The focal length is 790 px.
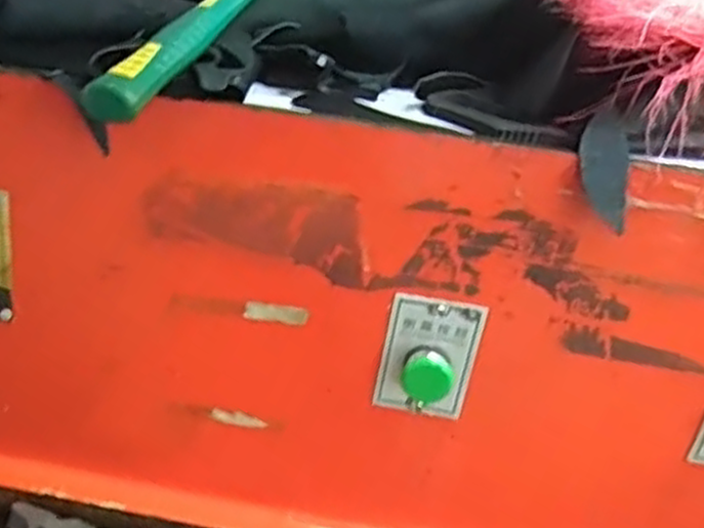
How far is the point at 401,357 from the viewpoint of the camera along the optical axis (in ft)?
1.808

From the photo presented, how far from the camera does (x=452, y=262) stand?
0.517m

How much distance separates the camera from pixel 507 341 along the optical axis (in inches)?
21.32

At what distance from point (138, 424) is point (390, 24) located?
1.147 feet

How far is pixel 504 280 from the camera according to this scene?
1.704ft

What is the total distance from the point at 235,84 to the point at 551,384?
28.9 centimetres

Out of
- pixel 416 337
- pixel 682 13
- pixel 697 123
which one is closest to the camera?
pixel 682 13

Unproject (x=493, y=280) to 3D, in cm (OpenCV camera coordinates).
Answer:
(8.8, 1.0, 51.9)

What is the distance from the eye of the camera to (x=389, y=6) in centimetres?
54.4

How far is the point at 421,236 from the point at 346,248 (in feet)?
0.157

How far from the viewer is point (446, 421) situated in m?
0.573

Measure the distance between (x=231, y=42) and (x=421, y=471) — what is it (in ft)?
1.093

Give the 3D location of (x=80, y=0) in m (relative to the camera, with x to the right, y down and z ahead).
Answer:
(-0.184, -0.180, 0.520)

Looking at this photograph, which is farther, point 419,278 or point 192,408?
point 192,408

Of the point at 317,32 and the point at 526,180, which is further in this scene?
the point at 317,32

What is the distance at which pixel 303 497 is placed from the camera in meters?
0.614

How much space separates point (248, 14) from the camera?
0.549m

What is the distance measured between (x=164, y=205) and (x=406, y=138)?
6.35 inches

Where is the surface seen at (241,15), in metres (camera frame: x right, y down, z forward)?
(-0.077, -0.172, 0.544)

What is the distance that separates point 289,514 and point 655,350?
0.288 meters

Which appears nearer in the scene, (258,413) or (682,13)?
(682,13)

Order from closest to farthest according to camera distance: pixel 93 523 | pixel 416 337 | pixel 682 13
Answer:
1. pixel 682 13
2. pixel 416 337
3. pixel 93 523

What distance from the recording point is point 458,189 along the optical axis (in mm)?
493
